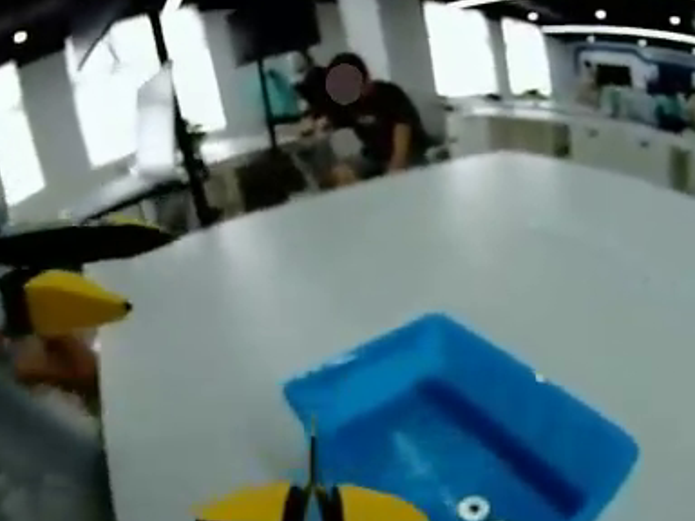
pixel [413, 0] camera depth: 326 centimeters
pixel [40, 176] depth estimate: 290 centimeters
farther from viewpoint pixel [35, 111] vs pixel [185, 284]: pixel [35, 111]
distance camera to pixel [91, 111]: 300 centimeters
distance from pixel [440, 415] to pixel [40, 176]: 423 centimeters
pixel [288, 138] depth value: 218 centimeters
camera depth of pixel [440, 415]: 24 centimeters
